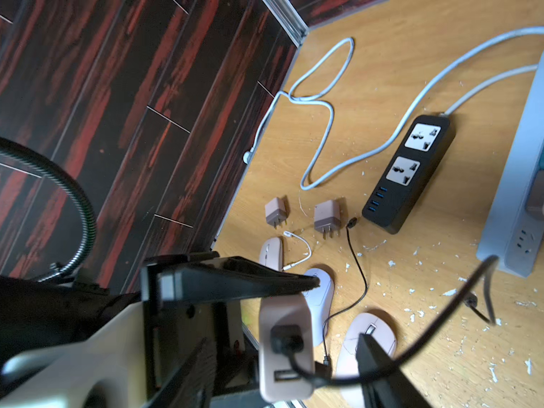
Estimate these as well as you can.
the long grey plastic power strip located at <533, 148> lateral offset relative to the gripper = Right: 24 cm.
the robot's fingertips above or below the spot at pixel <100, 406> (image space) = Above.
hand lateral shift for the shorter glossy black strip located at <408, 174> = Right: 17 cm.
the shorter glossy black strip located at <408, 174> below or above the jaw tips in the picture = Above.
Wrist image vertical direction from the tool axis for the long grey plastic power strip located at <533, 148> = Up.
